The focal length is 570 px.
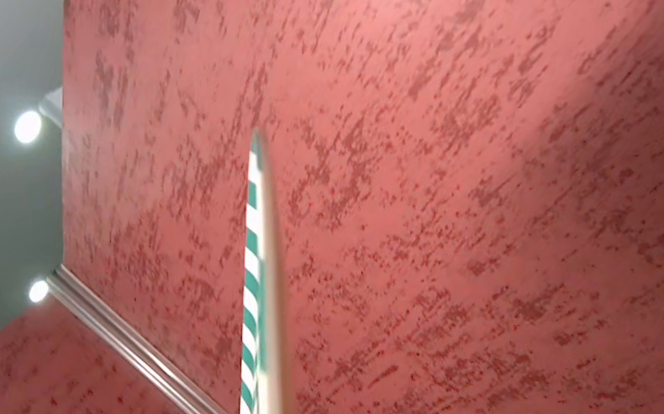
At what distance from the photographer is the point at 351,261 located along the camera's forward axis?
0.544 metres

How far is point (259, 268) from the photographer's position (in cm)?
9.6

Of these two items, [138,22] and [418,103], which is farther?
[138,22]

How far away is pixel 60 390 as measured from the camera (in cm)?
81.8

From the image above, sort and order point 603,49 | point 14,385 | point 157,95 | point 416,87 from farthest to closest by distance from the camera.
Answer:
1. point 14,385
2. point 157,95
3. point 416,87
4. point 603,49

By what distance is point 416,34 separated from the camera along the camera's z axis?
404 millimetres

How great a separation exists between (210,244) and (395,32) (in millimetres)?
333

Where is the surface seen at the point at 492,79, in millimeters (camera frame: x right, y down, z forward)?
(102, -73, 393)

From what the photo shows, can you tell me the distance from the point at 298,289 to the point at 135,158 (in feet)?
0.752

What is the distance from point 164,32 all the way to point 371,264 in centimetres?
26.8

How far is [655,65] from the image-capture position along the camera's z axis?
0.347 metres

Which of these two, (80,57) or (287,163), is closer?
(287,163)

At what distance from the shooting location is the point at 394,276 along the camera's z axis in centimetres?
52.6

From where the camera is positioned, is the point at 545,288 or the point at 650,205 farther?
the point at 545,288

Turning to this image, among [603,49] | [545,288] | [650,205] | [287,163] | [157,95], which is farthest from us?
[157,95]

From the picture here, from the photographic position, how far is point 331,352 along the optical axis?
63.6 centimetres

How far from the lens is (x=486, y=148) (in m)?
0.419

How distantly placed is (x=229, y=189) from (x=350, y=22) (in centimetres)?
22.0

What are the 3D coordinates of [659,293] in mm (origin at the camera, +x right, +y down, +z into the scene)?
(226, 59, 409)

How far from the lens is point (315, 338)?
636 millimetres

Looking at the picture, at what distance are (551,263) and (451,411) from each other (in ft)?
0.717

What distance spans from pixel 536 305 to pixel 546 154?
0.126 metres

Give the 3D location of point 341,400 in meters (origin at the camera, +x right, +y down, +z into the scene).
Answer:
(0.010, 0.225, 0.680)
